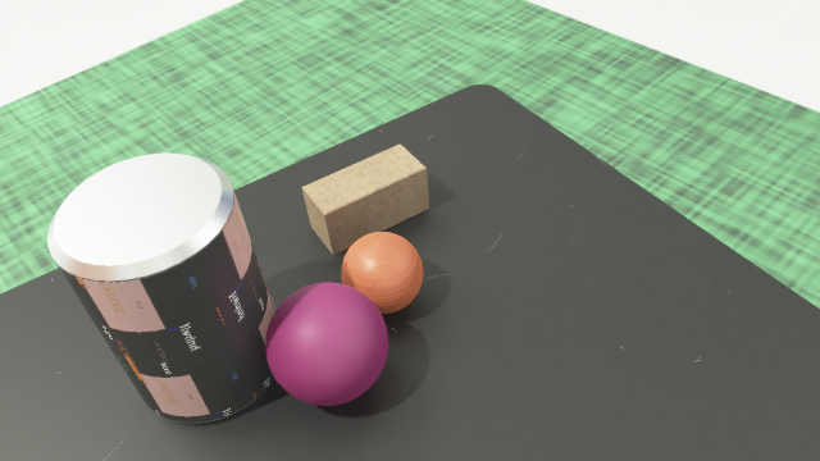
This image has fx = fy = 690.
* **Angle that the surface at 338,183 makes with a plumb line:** 90°
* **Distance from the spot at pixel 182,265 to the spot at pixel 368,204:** 149 millimetres
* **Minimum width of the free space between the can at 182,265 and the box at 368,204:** 54 millimetres
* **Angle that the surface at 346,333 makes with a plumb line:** 52°
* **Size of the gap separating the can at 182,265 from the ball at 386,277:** 37 millimetres
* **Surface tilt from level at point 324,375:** 66°
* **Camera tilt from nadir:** 45°
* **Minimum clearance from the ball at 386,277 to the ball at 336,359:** 5 millimetres
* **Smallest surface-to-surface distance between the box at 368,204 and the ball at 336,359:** 55 millimetres
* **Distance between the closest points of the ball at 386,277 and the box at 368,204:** 25 millimetres
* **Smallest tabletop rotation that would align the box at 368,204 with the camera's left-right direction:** 32°
